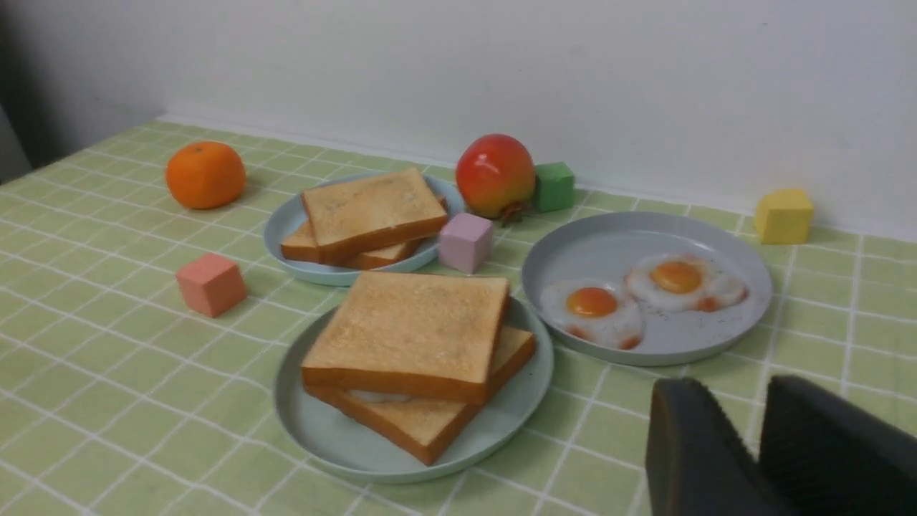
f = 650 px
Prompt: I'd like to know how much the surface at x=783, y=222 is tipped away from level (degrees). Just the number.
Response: 88

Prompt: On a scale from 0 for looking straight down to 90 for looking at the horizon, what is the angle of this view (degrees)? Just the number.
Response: 57

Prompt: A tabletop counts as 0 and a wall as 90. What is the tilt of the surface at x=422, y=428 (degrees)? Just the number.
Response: 2

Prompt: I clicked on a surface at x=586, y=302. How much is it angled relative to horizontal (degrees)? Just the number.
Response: 3

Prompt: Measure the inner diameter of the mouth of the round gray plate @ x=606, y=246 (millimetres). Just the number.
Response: 180

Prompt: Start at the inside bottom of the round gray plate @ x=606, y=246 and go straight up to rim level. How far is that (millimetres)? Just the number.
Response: 15

